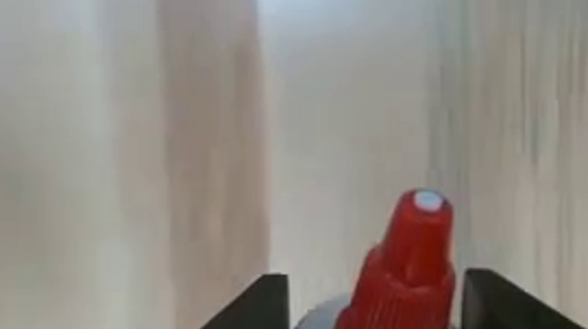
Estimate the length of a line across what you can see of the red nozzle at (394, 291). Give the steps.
Physical size ≈ 1.1 cm
Edges: (356, 287), (451, 299)
Size in the image = √((451 - 356)² + (299 - 287)²) = 96 px
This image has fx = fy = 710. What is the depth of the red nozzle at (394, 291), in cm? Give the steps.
Distance = focal length · physical size / size in the image = 710 · 1.1 / 96 = 8.1 cm
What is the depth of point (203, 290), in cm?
20.7
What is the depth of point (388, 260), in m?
0.083
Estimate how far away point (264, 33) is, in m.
0.182
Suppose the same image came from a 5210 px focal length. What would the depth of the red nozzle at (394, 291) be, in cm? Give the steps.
Distance = focal length · physical size / size in the image = 5210 · 1.1 / 96 = 59.7 cm
